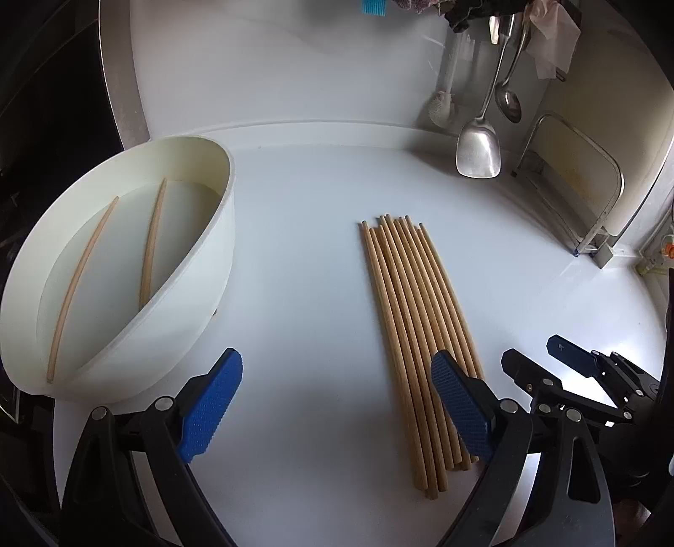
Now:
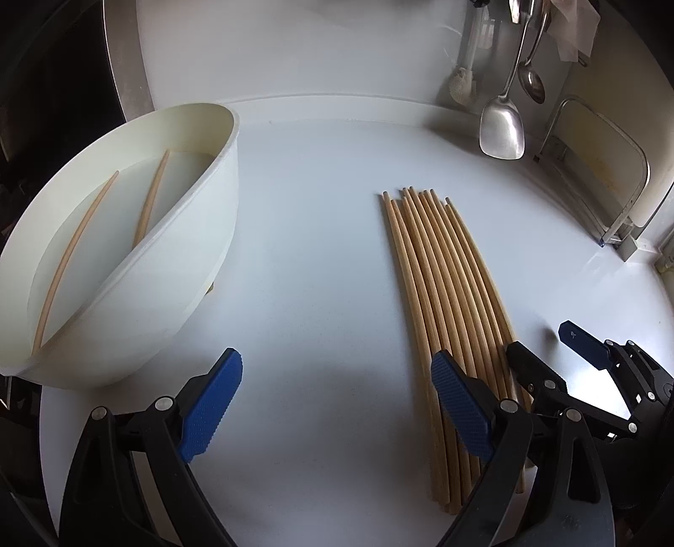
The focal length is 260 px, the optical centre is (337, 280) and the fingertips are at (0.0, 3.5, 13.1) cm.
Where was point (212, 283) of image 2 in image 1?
[216, 309]
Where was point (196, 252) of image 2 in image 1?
[205, 285]
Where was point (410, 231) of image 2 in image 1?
[385, 257]
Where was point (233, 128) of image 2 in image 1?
[230, 170]
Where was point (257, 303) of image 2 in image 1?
[254, 323]
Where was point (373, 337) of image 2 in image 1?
[354, 351]
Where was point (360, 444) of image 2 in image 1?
[347, 442]
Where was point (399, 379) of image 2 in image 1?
[379, 386]
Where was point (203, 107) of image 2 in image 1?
[198, 142]
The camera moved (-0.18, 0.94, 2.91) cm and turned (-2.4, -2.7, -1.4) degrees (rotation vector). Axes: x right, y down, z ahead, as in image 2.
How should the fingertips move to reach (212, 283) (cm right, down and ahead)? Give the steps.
In image 1: (216, 309)
Lens distortion: small
Corrected for the turn = (216, 309) rotated by (2.4, 2.7, 1.4) degrees = (230, 295)
Parallax in x = 230 - 212 = 18 px
Pixels from centre = 230 - 337 = -107 px
Depth = (focal length × move right - pixels from centre × move ahead) / parallax = (260 × (-0.18) - (-107) × 2.91) / 18 = (-46.8 - (-311.37)) / 18 = 264.57 / 18 = 14.7 cm
Right of the camera ≈ -7.7 cm
Down from the camera ≈ 0.2 cm
From the fingertips = (right, down, depth) - fingertips = (-7.7, 0.2, 14.7) - (0.0, 3.5, 13.1) = (-7.7, -3.3, 1.6) cm
If I closed now, would that point be between the fingertips? no
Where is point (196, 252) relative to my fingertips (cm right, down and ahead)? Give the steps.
In image 1: (205, 285)
Lens distortion: too large to triangulate
Estimated depth ≈ 11.7 cm
Right of the camera ≈ -7.1 cm
Down from the camera ≈ -1.4 cm
From the fingertips = (right, down, depth) - fingertips = (-7.1, -1.4, 11.7) - (0.0, 3.5, 13.1) = (-7.1, -4.9, -1.4) cm
If I closed now, would that point be between the fingertips? no
